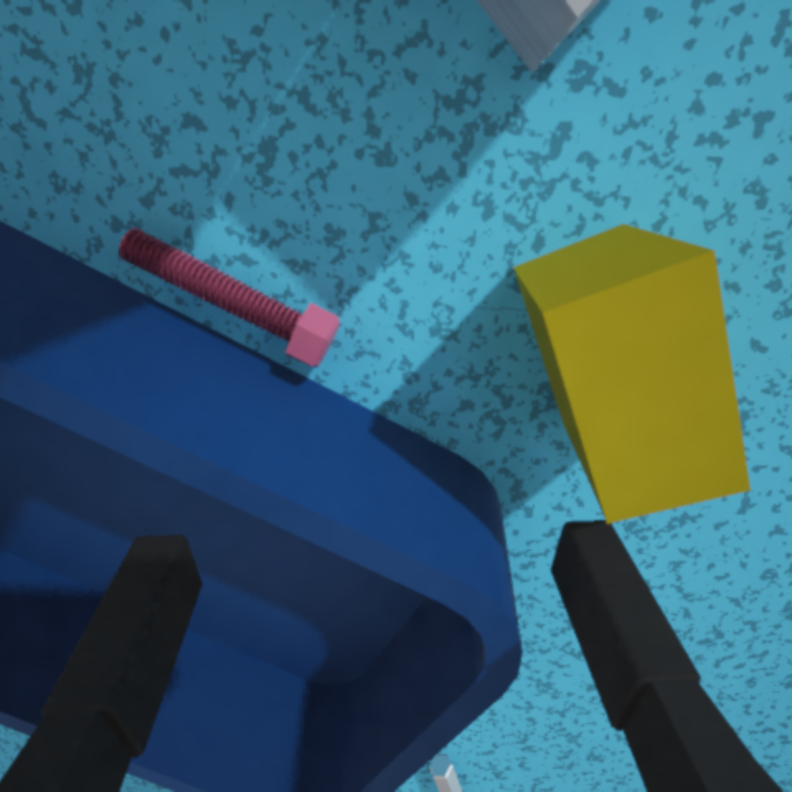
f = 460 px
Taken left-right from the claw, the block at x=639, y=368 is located 40 mm right.
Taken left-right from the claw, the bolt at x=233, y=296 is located 31 mm left.
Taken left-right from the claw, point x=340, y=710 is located 15 mm left.
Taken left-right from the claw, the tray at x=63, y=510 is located 99 mm left.
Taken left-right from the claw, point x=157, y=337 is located 47 mm left.
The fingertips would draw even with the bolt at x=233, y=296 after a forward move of 36 mm.
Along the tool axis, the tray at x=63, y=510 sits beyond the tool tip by 44 mm.
